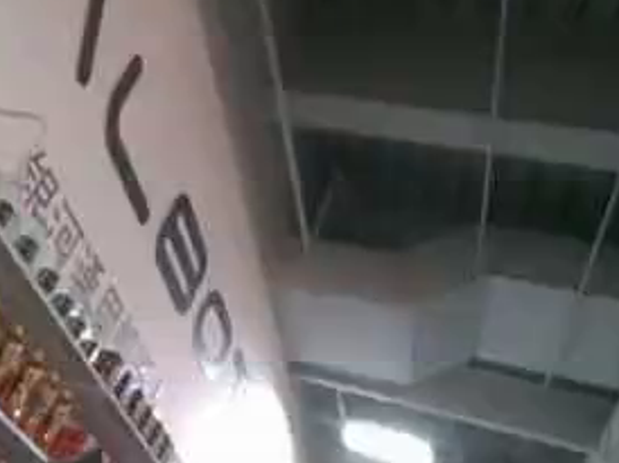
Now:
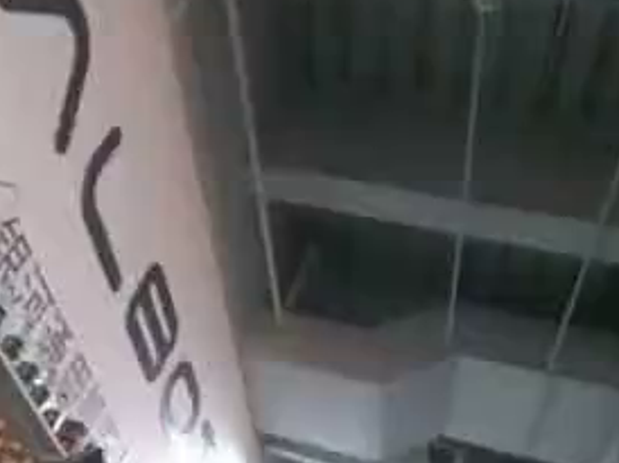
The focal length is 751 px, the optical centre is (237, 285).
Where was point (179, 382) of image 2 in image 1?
[210, 312]
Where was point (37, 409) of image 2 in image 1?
[74, 341]
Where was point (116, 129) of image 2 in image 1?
[137, 57]
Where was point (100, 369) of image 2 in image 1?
[131, 301]
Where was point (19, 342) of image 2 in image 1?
[53, 275]
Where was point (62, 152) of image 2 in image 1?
[84, 82]
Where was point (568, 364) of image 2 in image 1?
[601, 282]
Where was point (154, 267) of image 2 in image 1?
[181, 198]
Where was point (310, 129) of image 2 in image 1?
[334, 50]
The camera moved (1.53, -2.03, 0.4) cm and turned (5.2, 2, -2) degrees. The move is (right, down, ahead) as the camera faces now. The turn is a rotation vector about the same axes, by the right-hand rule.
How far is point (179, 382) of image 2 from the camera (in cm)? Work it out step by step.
In image 1: (210, 312)
Lens distortion: small
Corrected for the turn = (210, 312) rotated by (-5.2, -2, 2) degrees = (181, 379)
Disparity in y = 379 - 382 = -3 px, too small to triangulate
Depth by eye: about 460.6 cm
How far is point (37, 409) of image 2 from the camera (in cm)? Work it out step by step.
In image 1: (74, 341)
Lens distortion: small
Corrected for the turn = (74, 341) rotated by (-5.2, -2, 2) degrees = (41, 405)
Disparity in x = 41 - 37 = 4 px, too small to triangulate
Depth by eye: about 231.4 cm
